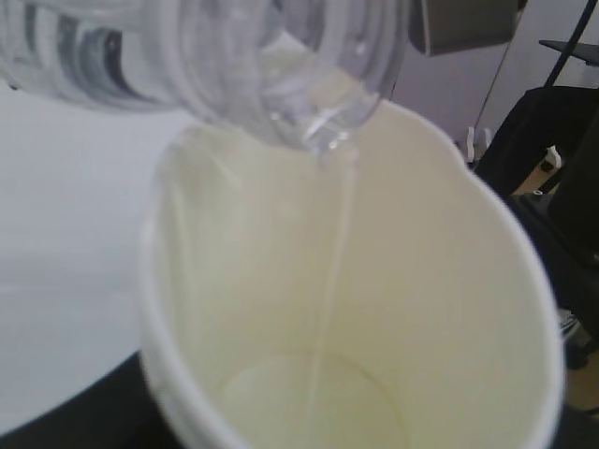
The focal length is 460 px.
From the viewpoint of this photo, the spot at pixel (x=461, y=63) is 1.72 metres away.
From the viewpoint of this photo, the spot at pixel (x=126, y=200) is 0.32 metres away.
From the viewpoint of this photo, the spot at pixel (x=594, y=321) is 0.24 metres away.
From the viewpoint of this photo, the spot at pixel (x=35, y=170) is 0.33 metres away.
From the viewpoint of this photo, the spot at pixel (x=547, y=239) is 0.28 metres away.
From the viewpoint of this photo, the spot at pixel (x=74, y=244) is 0.28 metres away.
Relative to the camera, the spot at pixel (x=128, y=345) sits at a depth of 0.23 metres.
